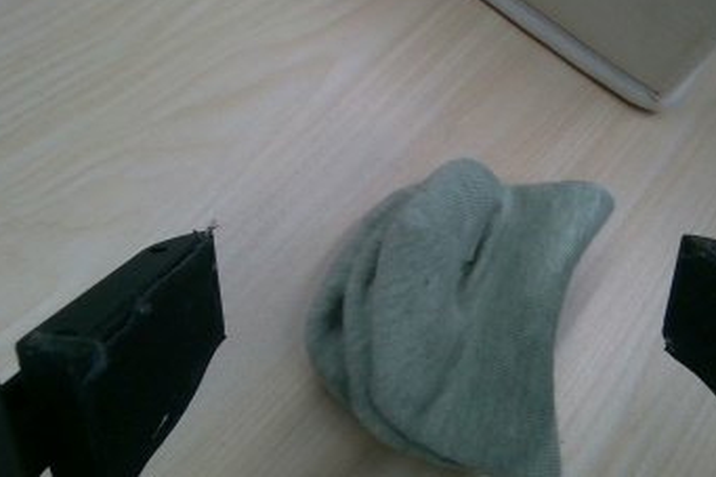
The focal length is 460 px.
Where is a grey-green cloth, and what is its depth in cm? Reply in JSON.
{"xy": [429, 333], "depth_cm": 11.0}
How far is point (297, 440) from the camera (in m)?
0.134
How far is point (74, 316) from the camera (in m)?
0.060
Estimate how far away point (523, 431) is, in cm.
11.0
